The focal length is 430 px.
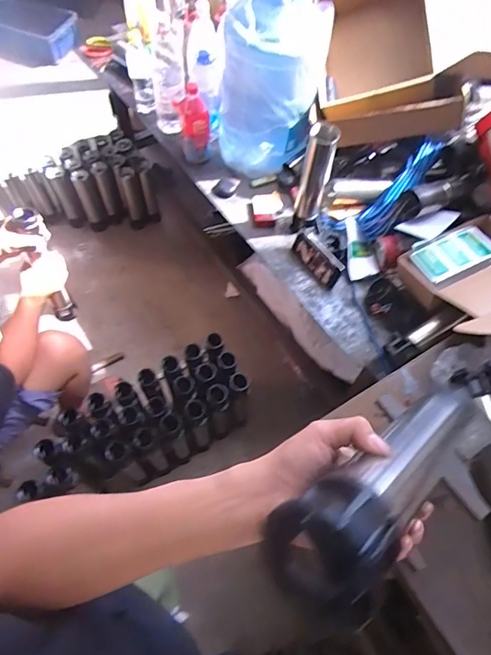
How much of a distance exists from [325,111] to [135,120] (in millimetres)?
1381

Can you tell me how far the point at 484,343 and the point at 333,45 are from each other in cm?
92.1

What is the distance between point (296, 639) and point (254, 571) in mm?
212

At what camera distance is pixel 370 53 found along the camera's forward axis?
3.987 feet

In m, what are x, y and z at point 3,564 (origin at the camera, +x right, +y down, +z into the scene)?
(-0.190, 0.186, 0.340)

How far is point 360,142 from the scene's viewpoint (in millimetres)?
1105

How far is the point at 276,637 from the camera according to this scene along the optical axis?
1232mm

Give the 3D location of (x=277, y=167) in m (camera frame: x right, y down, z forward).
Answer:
(0.094, -0.472, 1.278)

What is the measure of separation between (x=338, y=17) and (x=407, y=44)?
0.678ft

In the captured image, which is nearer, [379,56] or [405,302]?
[405,302]

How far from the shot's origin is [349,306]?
1.092 m

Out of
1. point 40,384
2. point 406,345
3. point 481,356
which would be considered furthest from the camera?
point 40,384

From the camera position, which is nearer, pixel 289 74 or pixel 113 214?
pixel 289 74

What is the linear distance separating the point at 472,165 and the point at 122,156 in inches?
50.09

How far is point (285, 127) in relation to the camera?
1187 mm

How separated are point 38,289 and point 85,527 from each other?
932 mm

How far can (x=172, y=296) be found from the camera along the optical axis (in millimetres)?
1777

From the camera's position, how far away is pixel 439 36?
1.161 metres

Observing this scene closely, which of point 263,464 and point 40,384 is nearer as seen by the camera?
point 263,464

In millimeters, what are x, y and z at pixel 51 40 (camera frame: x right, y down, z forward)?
(-1033, -1531, 2307)

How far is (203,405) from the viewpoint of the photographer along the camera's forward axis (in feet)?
3.989

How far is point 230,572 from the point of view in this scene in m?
1.272

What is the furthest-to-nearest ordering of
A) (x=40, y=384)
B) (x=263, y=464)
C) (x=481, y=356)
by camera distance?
1. (x=40, y=384)
2. (x=481, y=356)
3. (x=263, y=464)
